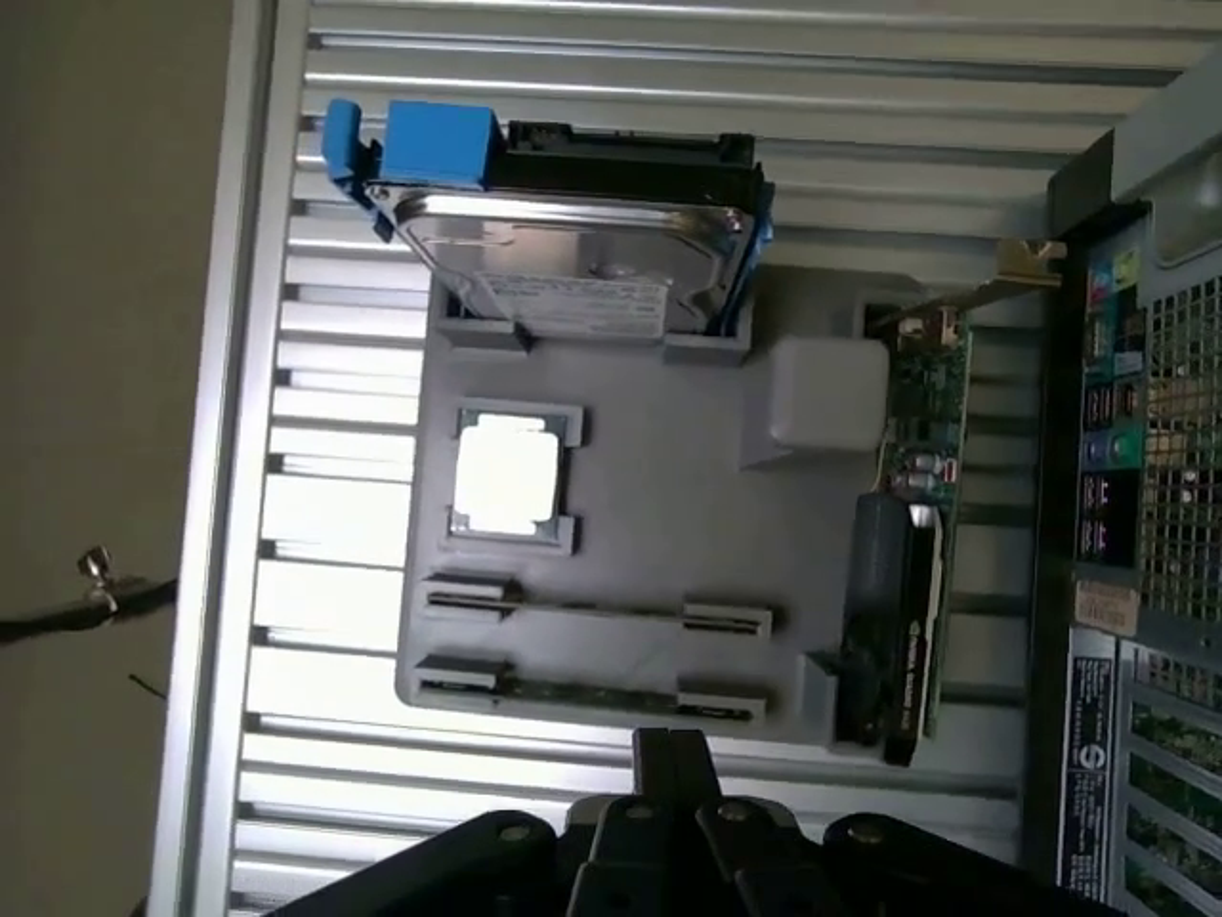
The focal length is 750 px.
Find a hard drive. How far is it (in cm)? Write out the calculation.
Position in the image: (558, 230)
Opposite edges: (363, 206), (760, 249)
Size in pixels = √((760 - 363)² + (249 - 206)²) = 399 px
Physical size ≈ 11.0 cm
Depth = focal length × physical size / size in pixels = 750 × 11.0 / 399 = 20.7 cm
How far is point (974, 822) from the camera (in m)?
0.324
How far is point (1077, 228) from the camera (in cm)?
30.2
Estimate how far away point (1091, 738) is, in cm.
30.7
